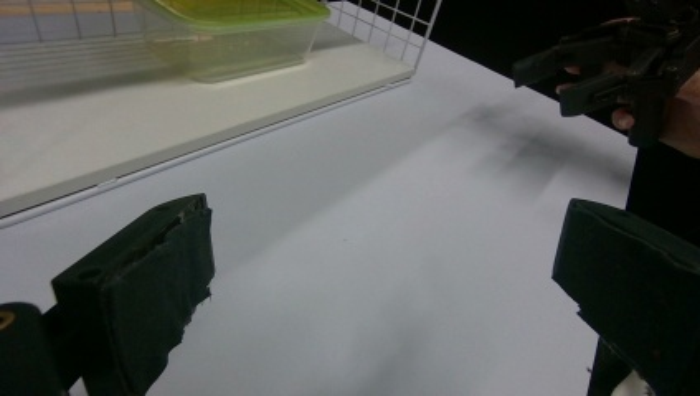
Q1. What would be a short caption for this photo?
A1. Gripper jaws near a wire rack

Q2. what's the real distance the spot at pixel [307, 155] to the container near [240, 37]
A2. A straight line from the spot at pixel [307, 155] to the container near [240, 37] would be 4.2 inches long.

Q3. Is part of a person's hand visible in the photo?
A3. Yes, at the right edge

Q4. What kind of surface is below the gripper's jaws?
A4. A plain white surface

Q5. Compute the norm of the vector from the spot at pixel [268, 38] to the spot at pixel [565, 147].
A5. The distance of the spot at pixel [268, 38] from the spot at pixel [565, 147] is about 12.9 inches.

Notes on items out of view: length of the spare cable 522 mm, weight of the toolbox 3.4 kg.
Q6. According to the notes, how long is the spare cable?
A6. 522 mm

